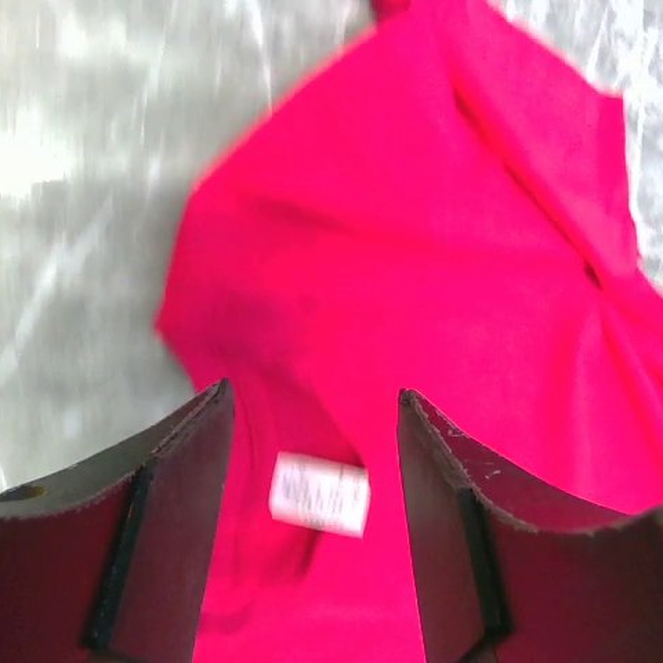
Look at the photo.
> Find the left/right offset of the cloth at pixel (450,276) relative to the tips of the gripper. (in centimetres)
6.0 right
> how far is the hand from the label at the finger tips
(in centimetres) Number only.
10.7
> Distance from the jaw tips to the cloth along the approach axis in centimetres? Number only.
10.8
